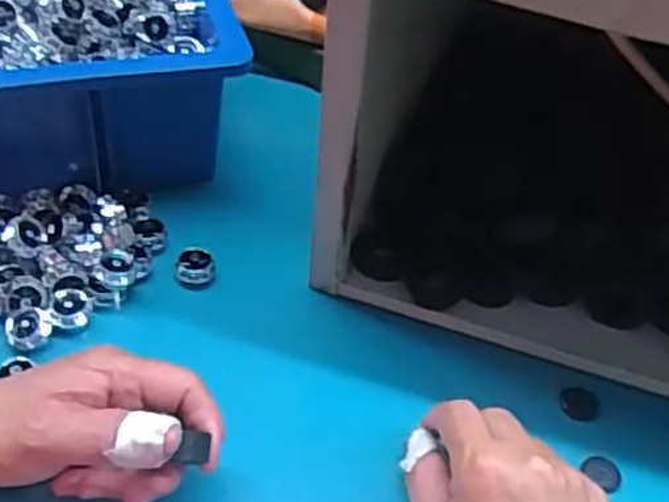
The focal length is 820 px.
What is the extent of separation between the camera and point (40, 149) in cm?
56.7

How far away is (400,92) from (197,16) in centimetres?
21.7

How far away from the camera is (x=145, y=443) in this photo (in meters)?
0.337

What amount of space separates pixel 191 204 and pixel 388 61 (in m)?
0.213

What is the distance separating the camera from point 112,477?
0.390 metres

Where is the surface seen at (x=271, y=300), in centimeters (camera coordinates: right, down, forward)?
(-4.0, 3.1, 52.1)

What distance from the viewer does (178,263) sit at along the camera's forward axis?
52.4cm

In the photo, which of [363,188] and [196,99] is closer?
[363,188]

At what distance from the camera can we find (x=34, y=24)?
0.580 metres

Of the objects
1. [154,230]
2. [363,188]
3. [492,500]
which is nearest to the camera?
[492,500]

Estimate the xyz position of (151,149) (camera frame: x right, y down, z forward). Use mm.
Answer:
(-128, -71, 570)

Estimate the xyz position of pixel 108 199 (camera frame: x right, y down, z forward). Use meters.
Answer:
(-0.153, -0.035, 0.548)

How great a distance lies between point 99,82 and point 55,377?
0.680 feet

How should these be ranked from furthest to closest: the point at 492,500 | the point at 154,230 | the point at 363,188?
the point at 154,230, the point at 363,188, the point at 492,500

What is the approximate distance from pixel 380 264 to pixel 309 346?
71 millimetres

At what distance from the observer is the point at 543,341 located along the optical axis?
0.504 metres

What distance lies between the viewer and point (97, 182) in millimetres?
577

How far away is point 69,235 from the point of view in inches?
20.68

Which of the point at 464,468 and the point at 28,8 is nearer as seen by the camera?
the point at 464,468

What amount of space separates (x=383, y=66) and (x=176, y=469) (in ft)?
0.744

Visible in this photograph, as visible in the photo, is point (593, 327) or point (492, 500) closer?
point (492, 500)

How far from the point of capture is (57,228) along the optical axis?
527 millimetres

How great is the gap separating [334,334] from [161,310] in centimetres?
11.0
